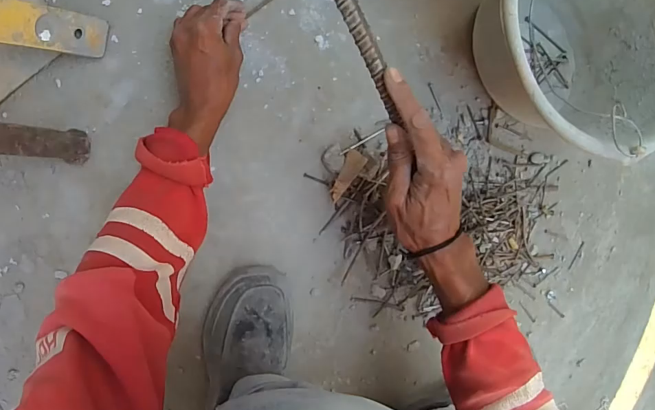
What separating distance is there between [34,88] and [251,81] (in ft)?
0.98

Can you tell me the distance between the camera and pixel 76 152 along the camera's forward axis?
0.45 m

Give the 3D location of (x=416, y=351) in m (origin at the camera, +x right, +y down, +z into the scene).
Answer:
(0.138, 0.213, 0.590)

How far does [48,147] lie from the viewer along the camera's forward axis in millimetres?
405

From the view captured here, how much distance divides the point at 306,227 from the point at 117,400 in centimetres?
33.2

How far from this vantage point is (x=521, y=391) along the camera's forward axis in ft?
1.08

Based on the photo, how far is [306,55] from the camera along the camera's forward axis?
0.49 metres

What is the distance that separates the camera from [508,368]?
1.122ft

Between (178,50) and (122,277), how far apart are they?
0.24 m

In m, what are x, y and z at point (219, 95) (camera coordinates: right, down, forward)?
(-0.109, -0.113, 0.413)

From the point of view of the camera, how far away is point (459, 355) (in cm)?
36.9

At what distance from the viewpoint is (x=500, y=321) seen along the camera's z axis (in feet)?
1.18

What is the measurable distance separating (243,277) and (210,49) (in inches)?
10.42

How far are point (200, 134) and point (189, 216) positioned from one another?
85 millimetres

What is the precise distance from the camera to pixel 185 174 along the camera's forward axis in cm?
36.6

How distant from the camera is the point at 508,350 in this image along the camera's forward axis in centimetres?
34.7

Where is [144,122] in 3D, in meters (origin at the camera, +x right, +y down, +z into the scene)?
(-0.223, -0.101, 0.479)
